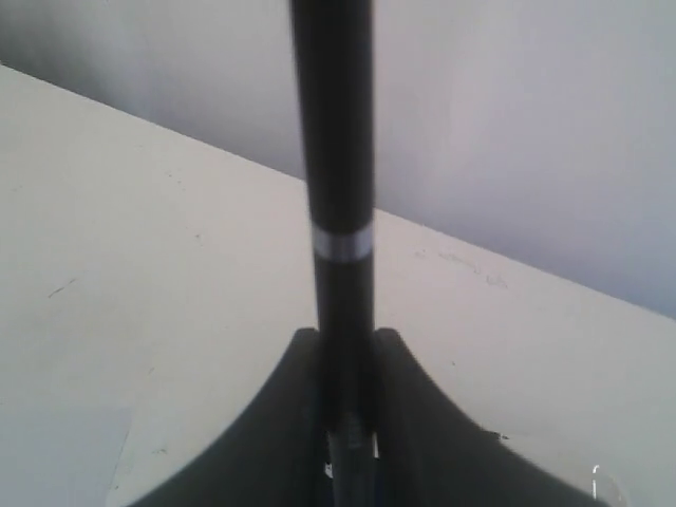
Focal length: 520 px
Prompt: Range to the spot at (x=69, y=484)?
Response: It's about 0.344 metres away.

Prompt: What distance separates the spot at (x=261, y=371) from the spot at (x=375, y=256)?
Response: Roughly 0.157 metres.

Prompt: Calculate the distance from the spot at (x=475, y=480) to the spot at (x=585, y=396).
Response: roughly 0.350 metres

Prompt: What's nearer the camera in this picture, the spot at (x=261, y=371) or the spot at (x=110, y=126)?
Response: Going with the spot at (x=261, y=371).

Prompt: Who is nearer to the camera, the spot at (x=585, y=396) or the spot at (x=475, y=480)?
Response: The spot at (x=475, y=480) is closer to the camera.

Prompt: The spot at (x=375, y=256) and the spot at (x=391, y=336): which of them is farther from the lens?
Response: The farther one is the spot at (x=375, y=256).

